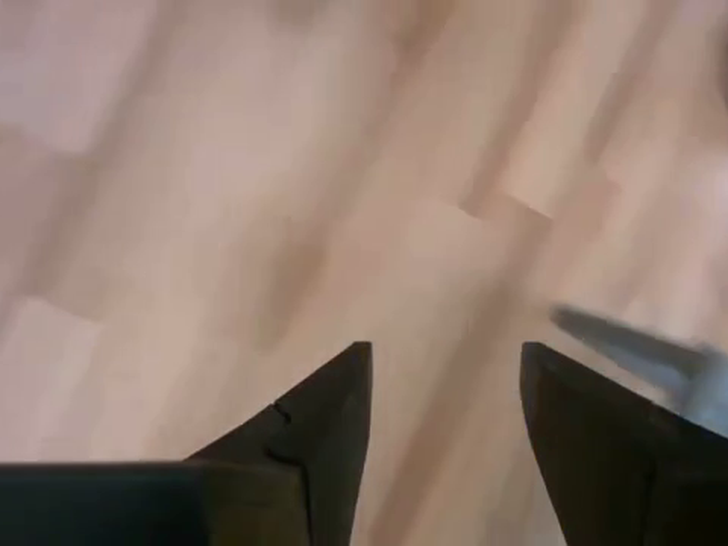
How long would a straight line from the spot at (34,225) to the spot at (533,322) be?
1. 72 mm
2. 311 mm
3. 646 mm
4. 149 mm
2
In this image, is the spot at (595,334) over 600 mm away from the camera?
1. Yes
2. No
2
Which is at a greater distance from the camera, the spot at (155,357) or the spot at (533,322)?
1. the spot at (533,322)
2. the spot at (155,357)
1
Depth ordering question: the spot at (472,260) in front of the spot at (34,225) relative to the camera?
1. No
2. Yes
1
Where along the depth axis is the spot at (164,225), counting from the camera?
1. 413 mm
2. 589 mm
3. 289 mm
3
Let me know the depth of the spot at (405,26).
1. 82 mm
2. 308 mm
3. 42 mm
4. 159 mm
2
